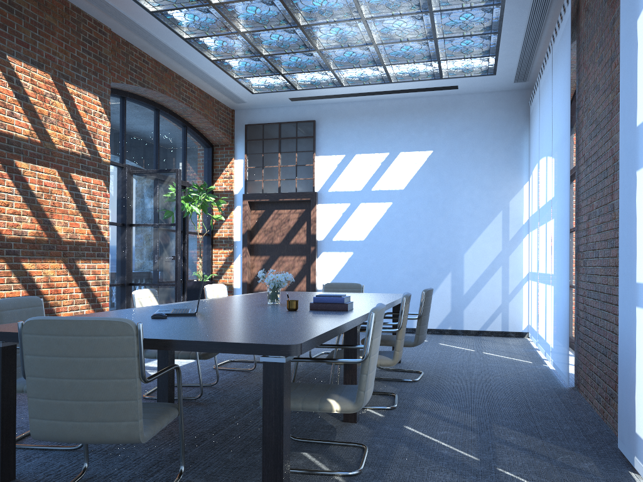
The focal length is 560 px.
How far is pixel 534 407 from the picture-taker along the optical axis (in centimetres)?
454

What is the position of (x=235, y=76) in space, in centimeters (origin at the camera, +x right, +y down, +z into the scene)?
(-131, -285, 847)

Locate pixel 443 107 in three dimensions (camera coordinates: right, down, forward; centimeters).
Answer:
(204, -260, 930)

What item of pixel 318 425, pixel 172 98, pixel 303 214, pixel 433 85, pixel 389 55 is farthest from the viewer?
pixel 303 214

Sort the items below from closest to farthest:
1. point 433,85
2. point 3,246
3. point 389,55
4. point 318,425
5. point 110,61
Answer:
1. point 318,425
2. point 3,246
3. point 110,61
4. point 389,55
5. point 433,85

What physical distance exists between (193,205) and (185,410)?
4720mm

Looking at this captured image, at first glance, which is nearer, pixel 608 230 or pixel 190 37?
pixel 608 230

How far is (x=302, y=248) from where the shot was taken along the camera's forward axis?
9.98m

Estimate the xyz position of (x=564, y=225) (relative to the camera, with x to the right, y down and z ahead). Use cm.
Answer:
(240, -37, 551)

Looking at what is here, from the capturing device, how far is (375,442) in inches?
143

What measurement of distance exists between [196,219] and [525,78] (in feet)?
19.2

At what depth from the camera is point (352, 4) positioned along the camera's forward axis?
610cm

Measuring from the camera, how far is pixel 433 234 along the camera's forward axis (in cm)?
933

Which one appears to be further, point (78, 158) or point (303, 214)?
point (303, 214)

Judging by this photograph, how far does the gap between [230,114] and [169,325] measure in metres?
7.73

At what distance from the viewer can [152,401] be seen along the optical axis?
4.66 meters

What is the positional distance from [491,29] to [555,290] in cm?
323

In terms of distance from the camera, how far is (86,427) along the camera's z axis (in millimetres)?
2427

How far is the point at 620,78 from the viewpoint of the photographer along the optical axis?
11.3ft

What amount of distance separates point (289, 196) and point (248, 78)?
7.20ft

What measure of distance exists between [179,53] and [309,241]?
3.86m

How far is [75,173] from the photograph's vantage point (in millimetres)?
6155

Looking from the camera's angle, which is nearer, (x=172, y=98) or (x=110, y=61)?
(x=110, y=61)
